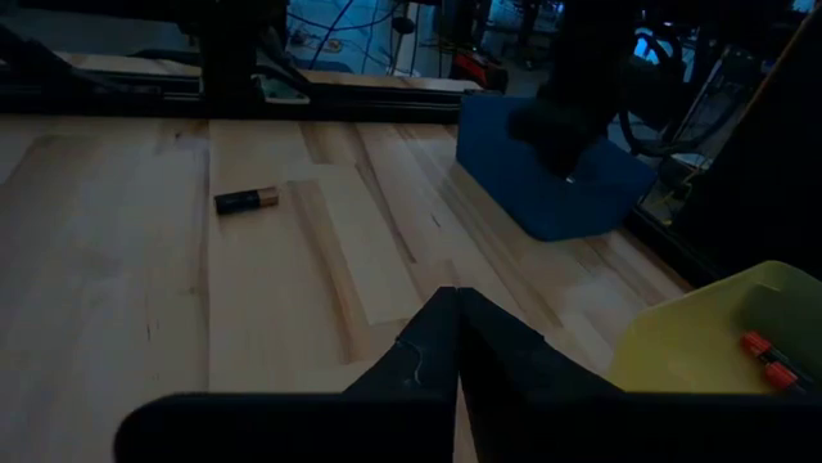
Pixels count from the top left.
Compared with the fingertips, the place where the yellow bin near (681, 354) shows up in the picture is lower.
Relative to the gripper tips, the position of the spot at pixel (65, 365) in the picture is lower.
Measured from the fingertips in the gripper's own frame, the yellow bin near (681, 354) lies 7 inches to the right, 5 inches down and 6 inches forward.
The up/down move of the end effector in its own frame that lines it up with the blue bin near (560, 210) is 2 inches down.
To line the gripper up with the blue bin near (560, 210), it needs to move 5 inches to the right.
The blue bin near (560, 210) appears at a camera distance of 14 inches.
